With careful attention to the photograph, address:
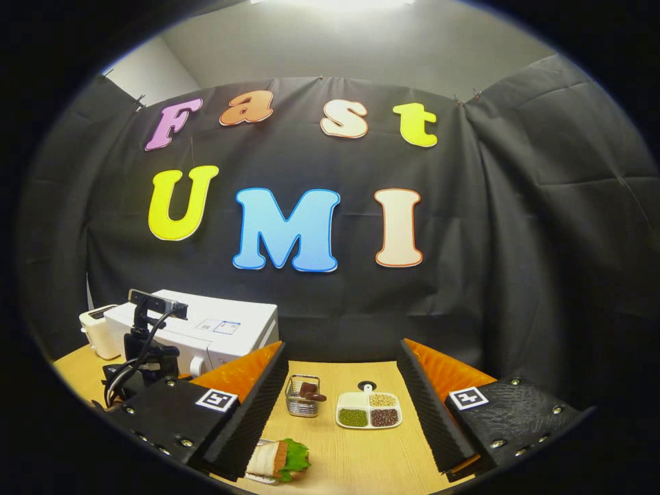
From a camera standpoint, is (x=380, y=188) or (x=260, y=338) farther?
(x=380, y=188)

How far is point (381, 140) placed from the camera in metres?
0.739

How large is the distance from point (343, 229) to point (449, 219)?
0.407 metres

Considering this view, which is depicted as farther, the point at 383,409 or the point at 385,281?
the point at 385,281

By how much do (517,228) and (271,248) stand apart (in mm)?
831

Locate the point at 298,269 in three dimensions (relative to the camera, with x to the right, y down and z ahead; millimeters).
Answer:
(-101, 82, 702)

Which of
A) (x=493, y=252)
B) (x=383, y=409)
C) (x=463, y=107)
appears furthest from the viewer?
(x=463, y=107)

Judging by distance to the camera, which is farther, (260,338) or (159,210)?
(159,210)

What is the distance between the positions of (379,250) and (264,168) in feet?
1.688

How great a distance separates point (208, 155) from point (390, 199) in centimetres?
70.6

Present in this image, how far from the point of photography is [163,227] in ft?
2.127

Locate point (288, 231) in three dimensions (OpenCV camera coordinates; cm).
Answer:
(-13.6, -6.0, 70.6)

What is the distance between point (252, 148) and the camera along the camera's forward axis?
2.274ft

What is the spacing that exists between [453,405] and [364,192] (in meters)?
0.736

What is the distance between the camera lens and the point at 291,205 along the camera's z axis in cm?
70.7

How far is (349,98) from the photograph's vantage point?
0.737 meters

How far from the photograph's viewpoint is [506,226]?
0.572 metres

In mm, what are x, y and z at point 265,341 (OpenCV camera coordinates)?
(-146, 235, 434)

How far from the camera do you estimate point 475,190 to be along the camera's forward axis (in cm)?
69.6

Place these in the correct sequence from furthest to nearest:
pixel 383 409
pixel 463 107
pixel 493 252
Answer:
pixel 463 107, pixel 493 252, pixel 383 409

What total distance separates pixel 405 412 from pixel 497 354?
0.409m

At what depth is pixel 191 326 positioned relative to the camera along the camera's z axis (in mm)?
374

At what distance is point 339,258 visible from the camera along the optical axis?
0.715 meters
